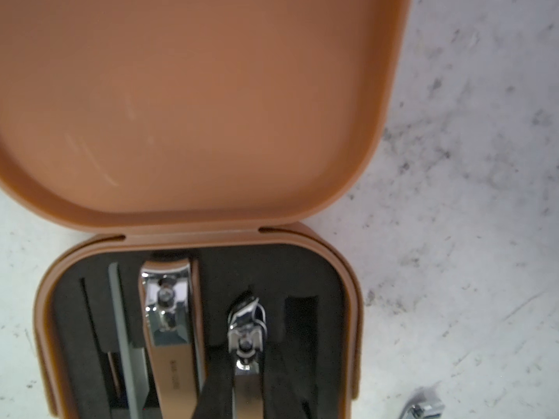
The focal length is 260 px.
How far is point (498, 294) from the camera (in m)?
0.112
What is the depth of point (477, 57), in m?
0.092
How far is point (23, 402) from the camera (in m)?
0.114
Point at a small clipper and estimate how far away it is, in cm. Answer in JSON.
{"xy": [170, 293], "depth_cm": 8.3}
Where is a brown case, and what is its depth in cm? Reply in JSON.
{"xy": [172, 117], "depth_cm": 7.0}
